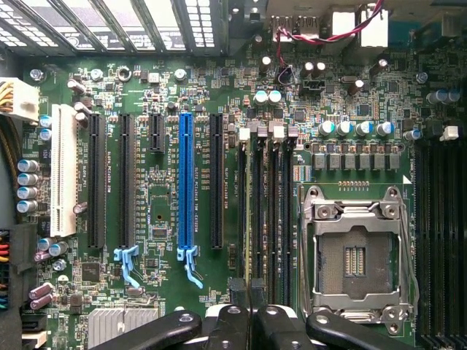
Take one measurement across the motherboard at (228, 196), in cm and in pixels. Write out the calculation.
Real span ≈ 27.2 cm
Opposite edges: (22, 199), (413, 194)
Span in the image = √((413 - 22)² + (199 - 194)²) = 391 px
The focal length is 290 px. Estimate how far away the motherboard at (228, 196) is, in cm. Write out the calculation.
Distance = focal length · real span / span in the image = 290 · 27.2 / 391 = 20.2 cm
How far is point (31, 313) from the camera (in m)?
0.195
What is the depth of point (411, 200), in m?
0.202
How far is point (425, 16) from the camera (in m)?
0.184
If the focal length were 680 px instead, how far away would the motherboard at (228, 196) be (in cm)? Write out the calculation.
Distance = focal length · real span / span in the image = 680 · 27.2 / 391 = 47.3 cm
